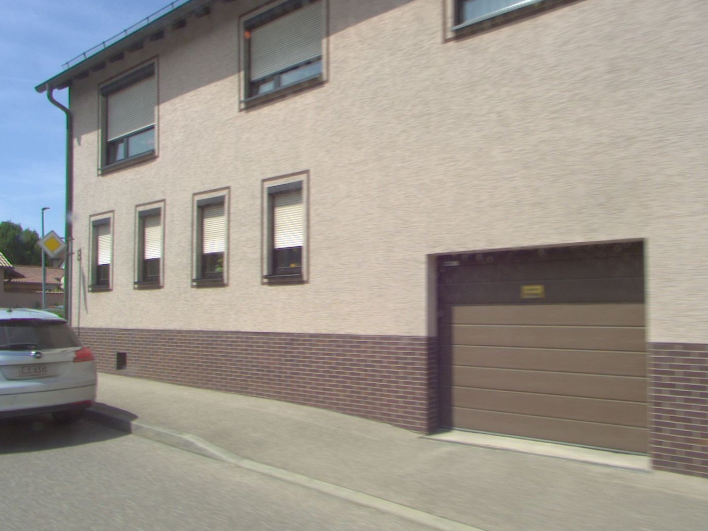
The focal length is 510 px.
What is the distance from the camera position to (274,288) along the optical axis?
790cm

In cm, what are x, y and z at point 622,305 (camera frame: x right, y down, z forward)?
(281, 40, 516)

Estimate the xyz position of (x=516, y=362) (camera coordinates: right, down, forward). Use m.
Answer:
(1.89, 1.09, 5.80)

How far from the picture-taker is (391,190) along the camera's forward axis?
6.68 metres

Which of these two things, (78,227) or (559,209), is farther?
(78,227)

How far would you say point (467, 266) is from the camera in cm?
628

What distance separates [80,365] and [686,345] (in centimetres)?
657

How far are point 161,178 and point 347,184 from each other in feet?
14.9

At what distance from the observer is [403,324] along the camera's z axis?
21.1 feet

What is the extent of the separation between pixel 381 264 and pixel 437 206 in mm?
1071

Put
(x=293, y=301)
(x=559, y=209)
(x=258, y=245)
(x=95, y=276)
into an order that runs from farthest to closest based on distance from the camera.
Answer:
(x=95, y=276) > (x=258, y=245) > (x=293, y=301) > (x=559, y=209)

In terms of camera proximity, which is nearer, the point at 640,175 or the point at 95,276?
the point at 640,175

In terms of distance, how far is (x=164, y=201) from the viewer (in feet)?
32.3

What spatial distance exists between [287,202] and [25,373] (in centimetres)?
398

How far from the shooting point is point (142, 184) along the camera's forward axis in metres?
10.3

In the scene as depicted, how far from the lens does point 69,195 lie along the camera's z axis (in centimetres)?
1195

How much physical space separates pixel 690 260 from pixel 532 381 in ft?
6.70

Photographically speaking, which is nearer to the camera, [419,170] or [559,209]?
[559,209]

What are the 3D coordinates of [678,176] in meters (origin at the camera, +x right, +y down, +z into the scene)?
(3.06, -0.81, 4.69)

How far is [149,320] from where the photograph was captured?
389 inches

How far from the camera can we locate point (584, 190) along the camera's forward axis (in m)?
5.19

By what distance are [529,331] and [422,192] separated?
2.09 metres

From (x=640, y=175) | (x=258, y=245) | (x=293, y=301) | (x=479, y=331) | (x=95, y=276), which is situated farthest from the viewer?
(x=95, y=276)
